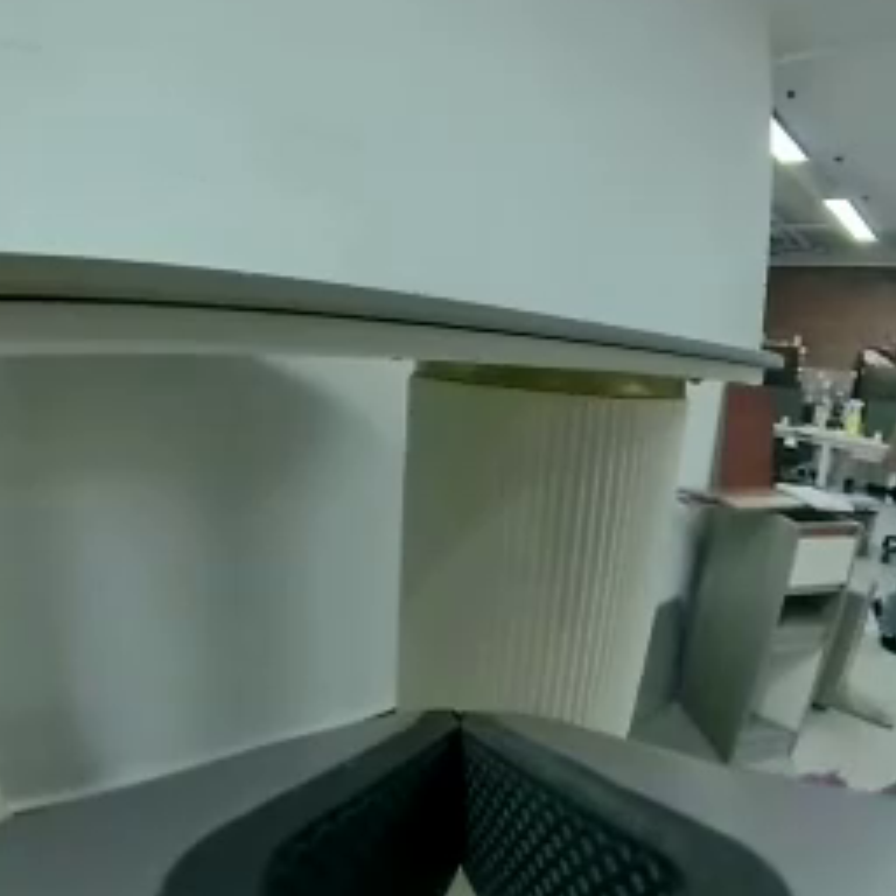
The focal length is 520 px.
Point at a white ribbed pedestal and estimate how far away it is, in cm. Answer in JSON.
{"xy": [533, 491], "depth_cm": 41.6}
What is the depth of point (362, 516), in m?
0.791
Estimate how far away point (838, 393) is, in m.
3.035
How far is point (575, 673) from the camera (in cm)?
45.4
